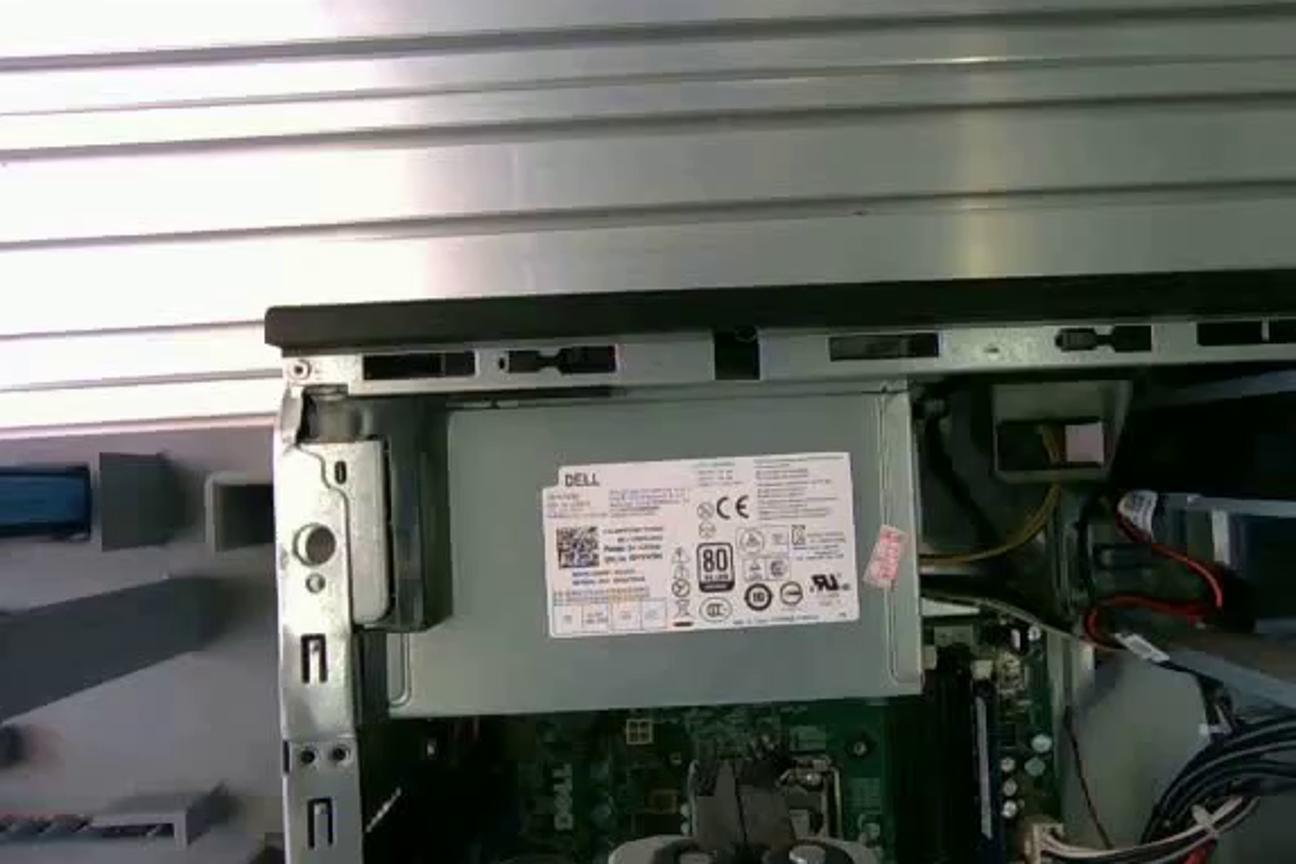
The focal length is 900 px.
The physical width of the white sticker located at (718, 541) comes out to 1.7 in.
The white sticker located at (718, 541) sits 8.8 in from the camera.
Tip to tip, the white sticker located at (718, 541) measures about 3.0 in.
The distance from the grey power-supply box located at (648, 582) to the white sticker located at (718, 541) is 0.8 in.
